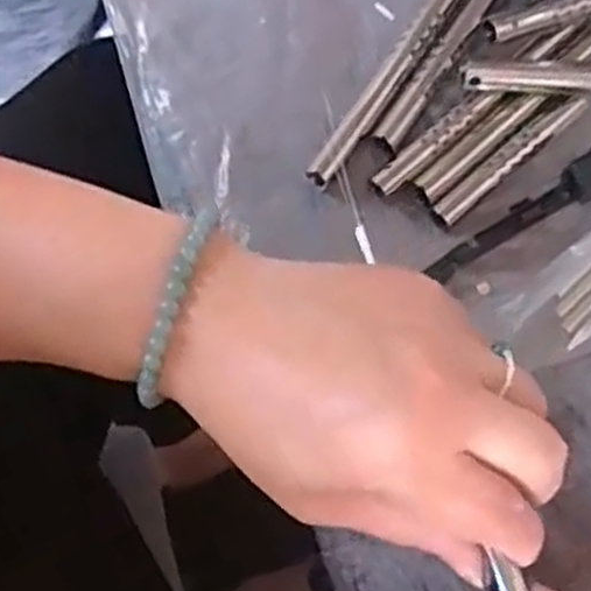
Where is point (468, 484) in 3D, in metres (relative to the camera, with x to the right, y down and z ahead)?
(0.046, 0.051, 0.242)

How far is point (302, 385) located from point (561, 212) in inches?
5.89

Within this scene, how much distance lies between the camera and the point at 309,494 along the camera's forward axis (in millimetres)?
256

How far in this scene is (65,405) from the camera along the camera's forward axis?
506 mm

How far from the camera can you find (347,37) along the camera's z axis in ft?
1.21

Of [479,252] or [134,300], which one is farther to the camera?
[479,252]

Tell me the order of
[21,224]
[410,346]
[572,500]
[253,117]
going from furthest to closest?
[253,117], [572,500], [21,224], [410,346]

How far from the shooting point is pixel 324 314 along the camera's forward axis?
0.850 ft

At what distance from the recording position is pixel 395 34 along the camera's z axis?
0.37 metres

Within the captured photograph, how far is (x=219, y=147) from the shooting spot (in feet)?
1.16

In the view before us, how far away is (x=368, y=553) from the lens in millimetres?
315

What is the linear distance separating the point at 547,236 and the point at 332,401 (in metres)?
0.14

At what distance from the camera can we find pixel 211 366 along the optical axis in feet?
0.84

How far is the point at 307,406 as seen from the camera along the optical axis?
246 mm

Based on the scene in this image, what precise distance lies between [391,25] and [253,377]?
181mm

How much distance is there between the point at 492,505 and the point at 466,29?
0.20m

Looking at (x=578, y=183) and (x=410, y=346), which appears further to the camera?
(x=578, y=183)

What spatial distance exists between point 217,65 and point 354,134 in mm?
62

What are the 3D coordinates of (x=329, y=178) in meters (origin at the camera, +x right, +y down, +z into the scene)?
(0.013, -0.044, 0.348)

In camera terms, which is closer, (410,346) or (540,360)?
(410,346)

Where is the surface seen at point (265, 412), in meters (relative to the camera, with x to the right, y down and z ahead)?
(-0.008, 0.032, 0.252)

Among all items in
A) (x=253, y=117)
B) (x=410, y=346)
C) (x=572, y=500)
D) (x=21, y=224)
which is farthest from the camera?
(x=253, y=117)
